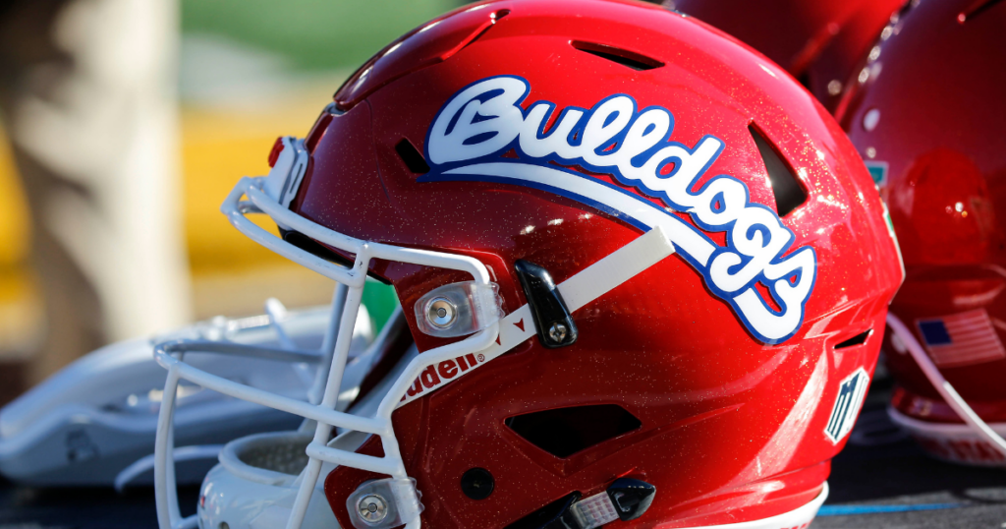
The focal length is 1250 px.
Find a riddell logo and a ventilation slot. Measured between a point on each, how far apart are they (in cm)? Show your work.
Riddell logo: pixel (443, 374), depth ≈ 58.3 cm
Ventilation slot: pixel (573, 428), depth ≈ 61.3 cm
Offset in the image plane ≈ 6.8 cm
Depth offset = 61.3 - 58.3 = 3.0 cm
Distance = √(offset in the image plane² + depth offset²) = √(6.8² + 3.0²) = 7.4 cm
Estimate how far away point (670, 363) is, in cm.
58.4
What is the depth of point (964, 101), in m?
0.742
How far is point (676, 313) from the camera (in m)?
0.579
